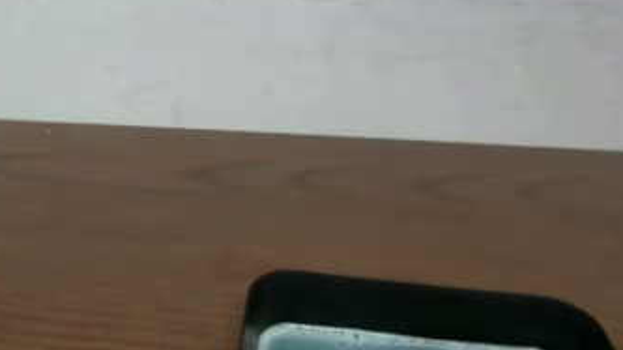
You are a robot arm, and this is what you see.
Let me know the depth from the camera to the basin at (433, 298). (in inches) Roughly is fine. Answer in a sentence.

The basin at (433, 298) is at a depth of 13 inches.

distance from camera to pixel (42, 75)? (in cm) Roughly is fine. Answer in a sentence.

Looking through the camera, pixel (42, 75) is about 57 centimeters away.

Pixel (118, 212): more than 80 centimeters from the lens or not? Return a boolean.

False

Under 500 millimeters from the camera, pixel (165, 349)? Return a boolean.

True

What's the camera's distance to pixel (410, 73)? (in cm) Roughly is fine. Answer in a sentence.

The distance between the lens and pixel (410, 73) is 60 centimeters.

